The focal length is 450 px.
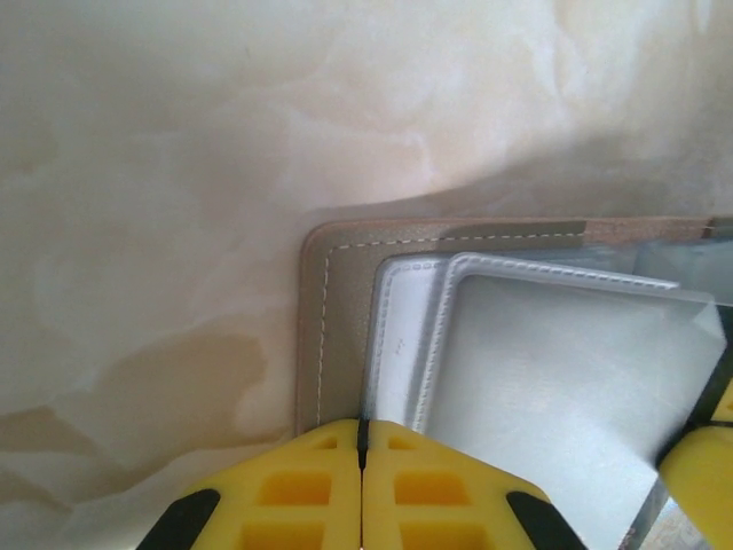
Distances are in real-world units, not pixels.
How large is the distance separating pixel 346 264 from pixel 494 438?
2.60 inches

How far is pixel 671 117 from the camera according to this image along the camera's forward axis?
4.52 inches

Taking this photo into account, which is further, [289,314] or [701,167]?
[701,167]

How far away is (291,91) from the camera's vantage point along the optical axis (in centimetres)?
6.3

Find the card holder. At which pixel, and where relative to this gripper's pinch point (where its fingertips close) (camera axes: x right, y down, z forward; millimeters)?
[341,327], offset (-4, -26, -12)

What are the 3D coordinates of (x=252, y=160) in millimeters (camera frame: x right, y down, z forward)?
(-15, -17, 64)

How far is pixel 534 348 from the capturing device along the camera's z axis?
0.345ft

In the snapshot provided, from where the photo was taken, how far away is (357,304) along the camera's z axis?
8.1 centimetres

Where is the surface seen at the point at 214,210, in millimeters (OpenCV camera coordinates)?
(-20, -10, 64)

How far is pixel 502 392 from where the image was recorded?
0.350 feet

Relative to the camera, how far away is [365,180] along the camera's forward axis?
0.075 m

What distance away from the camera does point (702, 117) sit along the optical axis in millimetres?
123

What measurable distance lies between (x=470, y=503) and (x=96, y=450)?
0.056 meters

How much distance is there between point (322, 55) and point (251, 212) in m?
0.024

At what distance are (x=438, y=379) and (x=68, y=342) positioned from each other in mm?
69

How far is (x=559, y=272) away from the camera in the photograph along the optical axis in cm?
9.6

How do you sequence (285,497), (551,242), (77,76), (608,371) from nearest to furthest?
1. (77,76)
2. (285,497)
3. (551,242)
4. (608,371)

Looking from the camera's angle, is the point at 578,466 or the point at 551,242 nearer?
the point at 551,242
